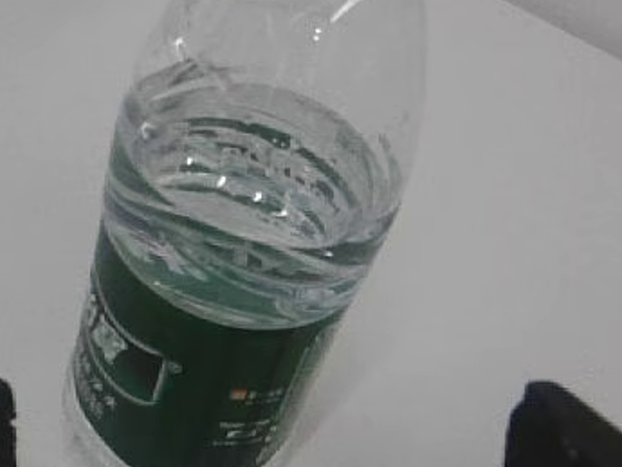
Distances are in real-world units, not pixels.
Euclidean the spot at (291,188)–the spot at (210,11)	28.9 centimeters
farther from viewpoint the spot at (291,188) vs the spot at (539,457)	the spot at (291,188)
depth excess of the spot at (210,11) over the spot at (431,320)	12.1 centimeters
